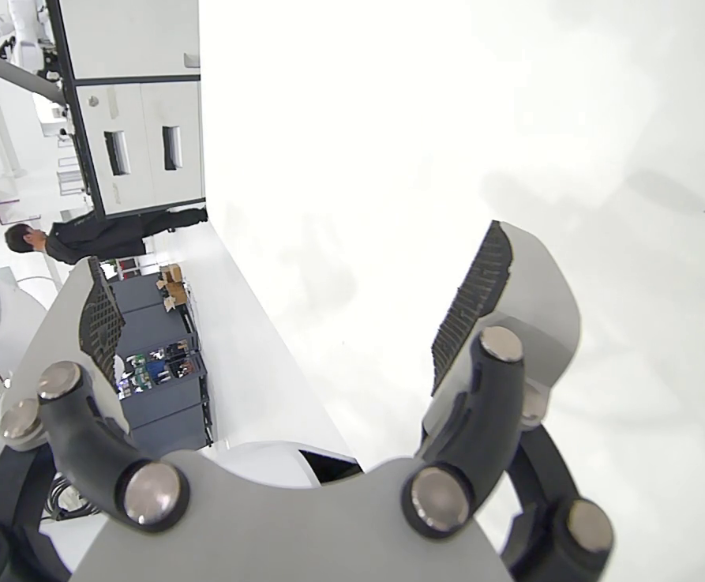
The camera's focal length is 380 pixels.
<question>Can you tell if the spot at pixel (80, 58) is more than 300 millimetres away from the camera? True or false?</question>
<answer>True.</answer>
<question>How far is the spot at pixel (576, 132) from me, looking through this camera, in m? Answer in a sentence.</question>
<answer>The distance between the lens and the spot at pixel (576, 132) is 0.176 metres.</answer>
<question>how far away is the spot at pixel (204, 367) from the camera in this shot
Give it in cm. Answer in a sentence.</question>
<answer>The estimated depth of the spot at pixel (204, 367) from the camera is 453.2 centimetres.</answer>
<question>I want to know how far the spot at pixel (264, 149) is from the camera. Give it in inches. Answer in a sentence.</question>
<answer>The camera is separated from the spot at pixel (264, 149) by 17.4 inches.</answer>
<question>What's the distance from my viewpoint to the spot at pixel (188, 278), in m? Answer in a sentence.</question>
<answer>The range from the camera to the spot at pixel (188, 278) is 4.772 metres.</answer>
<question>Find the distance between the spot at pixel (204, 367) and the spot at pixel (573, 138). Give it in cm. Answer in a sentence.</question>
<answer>The direct distance between the spot at pixel (204, 367) and the spot at pixel (573, 138) works out to 486.5 centimetres.</answer>
